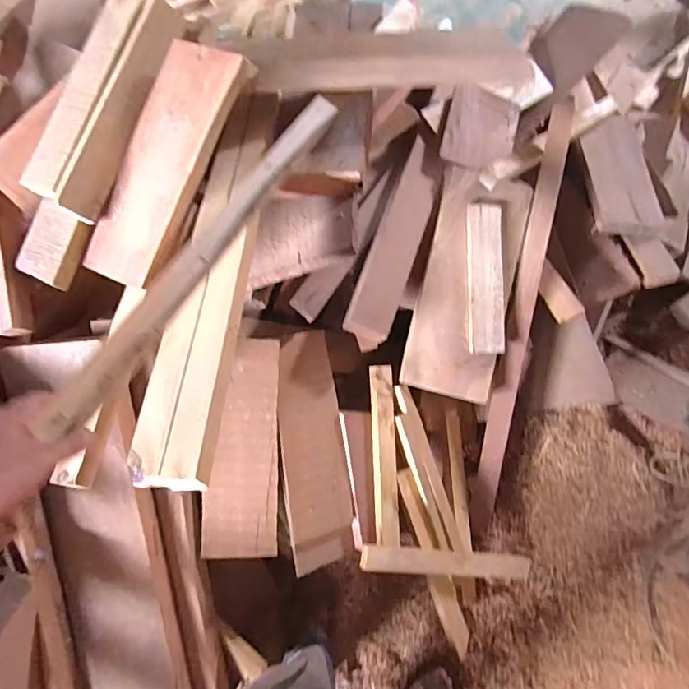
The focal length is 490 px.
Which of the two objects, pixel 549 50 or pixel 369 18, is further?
pixel 549 50

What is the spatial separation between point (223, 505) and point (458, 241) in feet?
2.580

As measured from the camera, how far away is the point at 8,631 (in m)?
0.901

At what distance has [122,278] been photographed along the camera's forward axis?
0.907 meters

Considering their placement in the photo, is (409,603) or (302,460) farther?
(409,603)

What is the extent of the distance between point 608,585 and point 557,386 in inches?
18.36

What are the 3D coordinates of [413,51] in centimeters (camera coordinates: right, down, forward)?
(14.0, -59.0, 96.2)

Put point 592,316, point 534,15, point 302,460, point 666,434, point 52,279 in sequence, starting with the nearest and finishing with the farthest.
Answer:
point 52,279, point 302,460, point 666,434, point 592,316, point 534,15

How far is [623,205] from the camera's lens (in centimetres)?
120.8

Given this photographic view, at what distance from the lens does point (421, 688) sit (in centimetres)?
113.6

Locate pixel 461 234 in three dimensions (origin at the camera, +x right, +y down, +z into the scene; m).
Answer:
(0.279, -0.260, 1.135)

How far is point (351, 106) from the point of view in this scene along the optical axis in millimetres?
1011

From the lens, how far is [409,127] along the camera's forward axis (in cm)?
119.4

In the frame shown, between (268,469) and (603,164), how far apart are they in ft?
3.798

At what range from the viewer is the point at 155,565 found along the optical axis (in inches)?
39.22

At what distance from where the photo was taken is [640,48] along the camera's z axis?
2028 mm

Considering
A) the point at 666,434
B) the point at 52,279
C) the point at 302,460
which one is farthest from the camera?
the point at 666,434

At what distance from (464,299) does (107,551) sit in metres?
0.913

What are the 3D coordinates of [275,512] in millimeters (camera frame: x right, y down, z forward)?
(-143, 352, 1029)

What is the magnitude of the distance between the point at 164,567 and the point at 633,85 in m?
2.058

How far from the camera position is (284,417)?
40.55 inches

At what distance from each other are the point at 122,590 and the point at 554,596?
951 millimetres

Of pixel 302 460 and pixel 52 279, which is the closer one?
pixel 52 279
